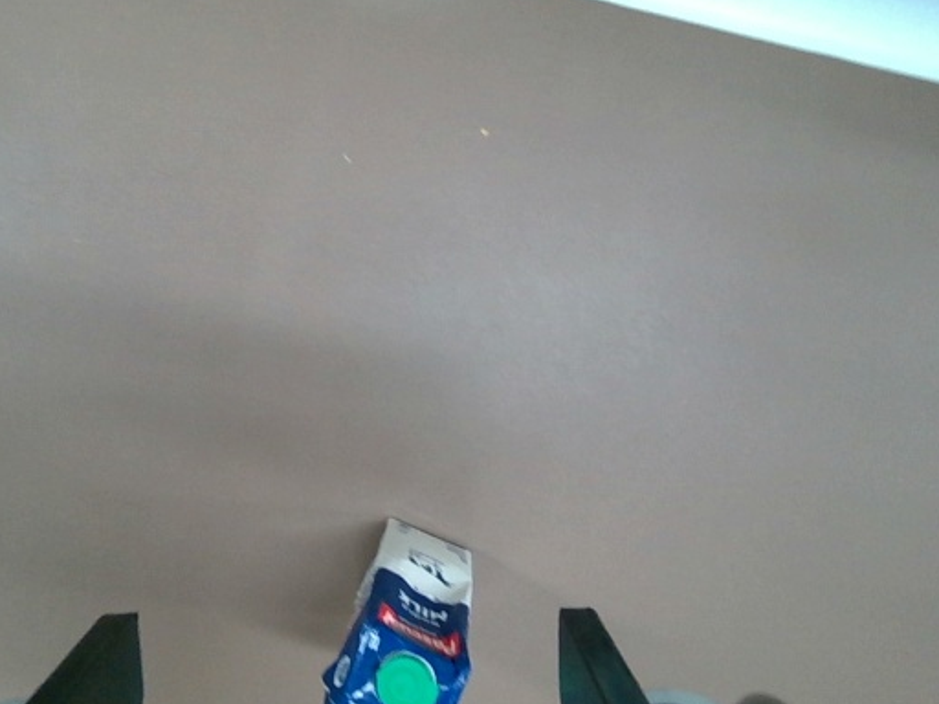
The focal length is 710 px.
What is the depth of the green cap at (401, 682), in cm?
40.9
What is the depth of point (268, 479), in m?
0.607
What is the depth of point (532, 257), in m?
0.589
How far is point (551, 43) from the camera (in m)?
0.579
